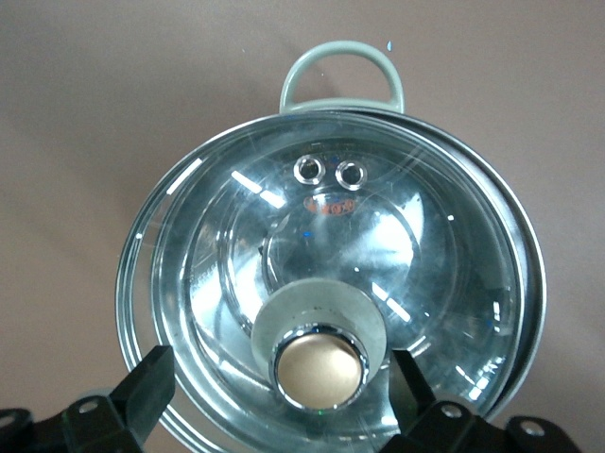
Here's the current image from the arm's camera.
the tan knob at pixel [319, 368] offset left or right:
right: 0.7 in
